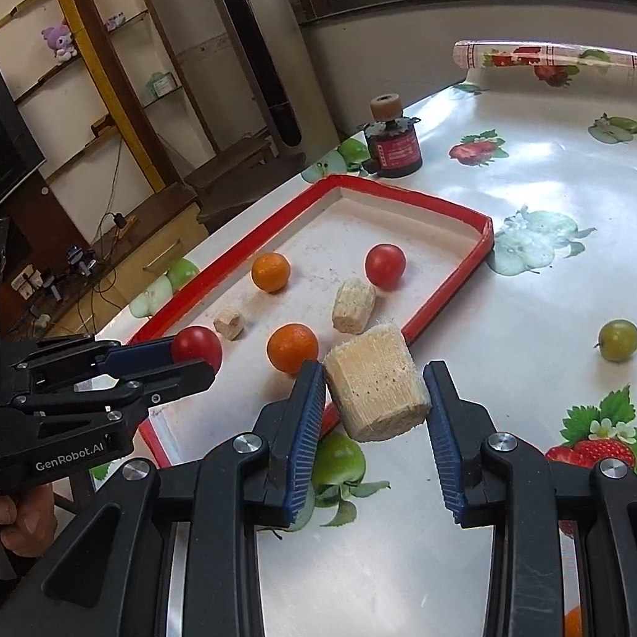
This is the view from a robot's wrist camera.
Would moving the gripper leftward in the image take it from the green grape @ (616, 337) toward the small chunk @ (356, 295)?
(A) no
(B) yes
(B) yes

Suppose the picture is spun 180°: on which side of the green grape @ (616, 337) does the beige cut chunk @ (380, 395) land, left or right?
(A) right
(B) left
(A) right

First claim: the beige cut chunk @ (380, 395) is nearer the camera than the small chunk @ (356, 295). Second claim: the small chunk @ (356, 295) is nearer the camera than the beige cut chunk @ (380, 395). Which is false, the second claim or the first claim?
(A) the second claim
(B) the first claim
(A) the second claim

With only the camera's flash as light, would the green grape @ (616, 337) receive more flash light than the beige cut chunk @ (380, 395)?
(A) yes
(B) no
(B) no

